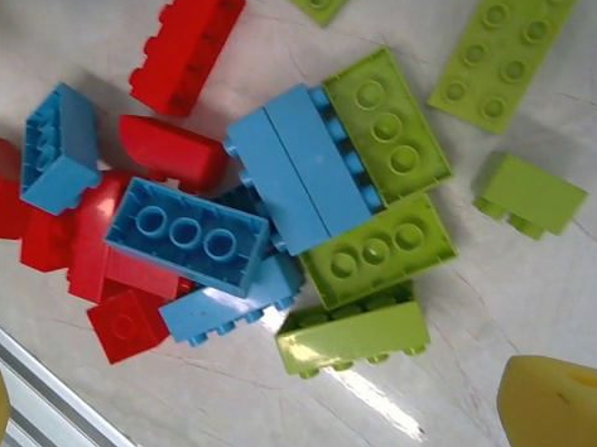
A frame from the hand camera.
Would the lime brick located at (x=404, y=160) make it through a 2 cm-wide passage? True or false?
False.
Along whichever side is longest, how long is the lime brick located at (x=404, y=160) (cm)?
6.3 cm.
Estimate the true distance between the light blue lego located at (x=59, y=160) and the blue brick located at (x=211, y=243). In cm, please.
7.4 cm.
